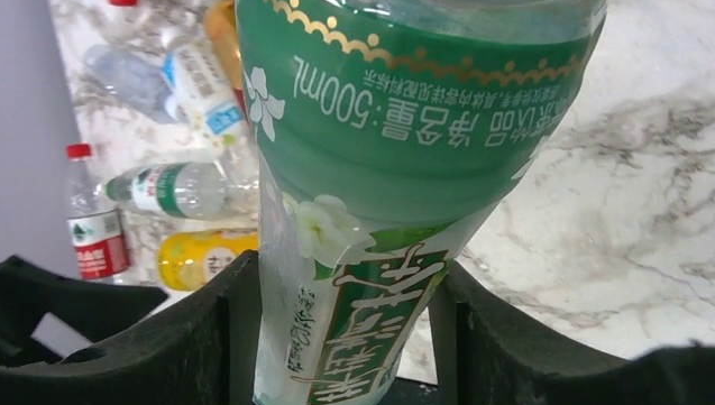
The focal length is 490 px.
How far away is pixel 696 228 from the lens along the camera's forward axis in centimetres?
28.5

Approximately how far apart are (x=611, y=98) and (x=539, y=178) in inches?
2.75

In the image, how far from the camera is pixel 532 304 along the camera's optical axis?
0.359 m

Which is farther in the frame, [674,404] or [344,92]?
[344,92]

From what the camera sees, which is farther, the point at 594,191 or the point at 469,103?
the point at 594,191

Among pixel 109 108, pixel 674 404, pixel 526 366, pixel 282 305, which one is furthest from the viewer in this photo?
pixel 109 108

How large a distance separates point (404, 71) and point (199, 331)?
2.24 inches

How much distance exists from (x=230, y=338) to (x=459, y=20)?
7.4 centimetres

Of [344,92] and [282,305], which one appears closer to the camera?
[344,92]

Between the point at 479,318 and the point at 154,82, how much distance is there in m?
0.552

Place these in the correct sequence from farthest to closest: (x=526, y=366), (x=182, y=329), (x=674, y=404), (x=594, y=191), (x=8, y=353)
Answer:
1. (x=8, y=353)
2. (x=594, y=191)
3. (x=182, y=329)
4. (x=526, y=366)
5. (x=674, y=404)

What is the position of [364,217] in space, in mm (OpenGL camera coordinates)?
(1, -3, -88)

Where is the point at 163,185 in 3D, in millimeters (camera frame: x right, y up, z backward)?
(-206, 18, -520)

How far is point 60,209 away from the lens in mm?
761

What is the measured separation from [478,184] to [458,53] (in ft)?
0.085

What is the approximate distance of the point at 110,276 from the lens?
0.724m

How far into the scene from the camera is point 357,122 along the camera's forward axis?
0.073 meters

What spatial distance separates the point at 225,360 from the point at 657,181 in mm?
291

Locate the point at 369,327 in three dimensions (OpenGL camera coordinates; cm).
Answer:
(0.3, -3.1, -12.0)

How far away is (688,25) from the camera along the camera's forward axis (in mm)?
267

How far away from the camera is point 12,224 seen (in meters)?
0.713

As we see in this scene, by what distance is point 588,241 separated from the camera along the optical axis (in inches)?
12.82

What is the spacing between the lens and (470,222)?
9.5cm
